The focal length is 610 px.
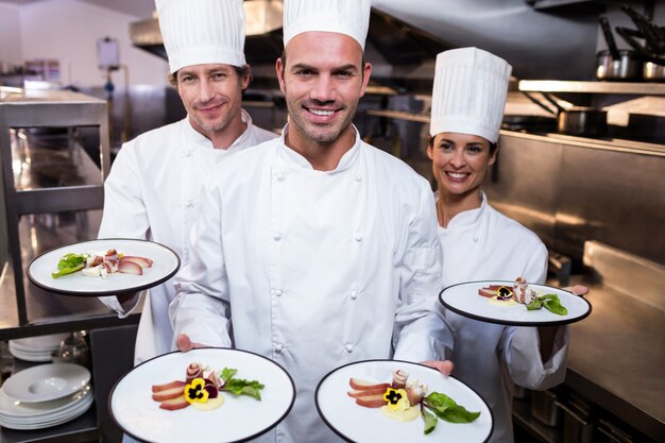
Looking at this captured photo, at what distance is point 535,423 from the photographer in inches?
88.3

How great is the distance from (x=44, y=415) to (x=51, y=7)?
9542 mm

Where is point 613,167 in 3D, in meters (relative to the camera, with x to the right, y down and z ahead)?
(1.19, -0.23, 2.59)

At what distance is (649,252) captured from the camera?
96.7 inches

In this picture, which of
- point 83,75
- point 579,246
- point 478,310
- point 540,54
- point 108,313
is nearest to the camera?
point 478,310

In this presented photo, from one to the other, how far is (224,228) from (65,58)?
32.4 ft

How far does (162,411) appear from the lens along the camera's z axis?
111cm

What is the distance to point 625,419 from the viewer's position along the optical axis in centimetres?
169

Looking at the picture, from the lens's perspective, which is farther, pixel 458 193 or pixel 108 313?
pixel 108 313

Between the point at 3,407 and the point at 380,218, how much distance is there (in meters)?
1.59

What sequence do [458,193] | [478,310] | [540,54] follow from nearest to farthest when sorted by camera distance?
1. [478,310]
2. [458,193]
3. [540,54]

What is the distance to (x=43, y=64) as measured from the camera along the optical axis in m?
9.98

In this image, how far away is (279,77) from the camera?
1543mm

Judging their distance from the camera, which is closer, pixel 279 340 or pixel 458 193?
pixel 279 340

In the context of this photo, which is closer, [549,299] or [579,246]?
[549,299]

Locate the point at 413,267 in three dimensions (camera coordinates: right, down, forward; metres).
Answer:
(0.21, 0.12, 1.60)

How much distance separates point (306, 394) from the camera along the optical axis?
1548mm

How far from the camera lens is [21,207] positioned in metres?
2.19

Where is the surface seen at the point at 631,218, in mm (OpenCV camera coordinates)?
(1233, -13, 2525)

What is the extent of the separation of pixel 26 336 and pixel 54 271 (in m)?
0.86

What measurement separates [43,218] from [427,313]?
3025mm

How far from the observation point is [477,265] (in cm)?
186

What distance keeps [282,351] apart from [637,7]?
2414mm
